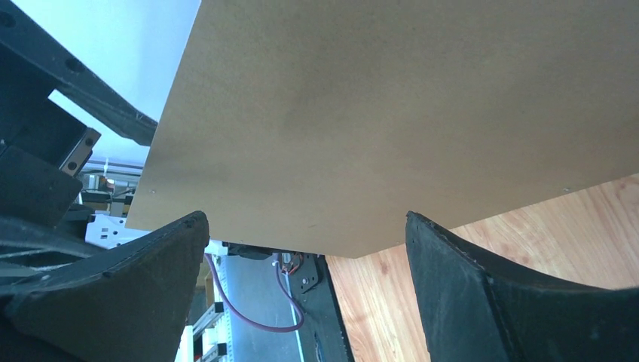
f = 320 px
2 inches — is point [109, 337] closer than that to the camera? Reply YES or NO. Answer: NO
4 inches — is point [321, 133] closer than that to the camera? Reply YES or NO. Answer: NO
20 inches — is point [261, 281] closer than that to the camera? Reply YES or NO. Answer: NO
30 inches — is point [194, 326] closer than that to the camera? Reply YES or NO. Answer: NO
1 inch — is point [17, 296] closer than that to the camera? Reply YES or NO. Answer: NO
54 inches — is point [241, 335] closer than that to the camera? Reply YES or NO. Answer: YES
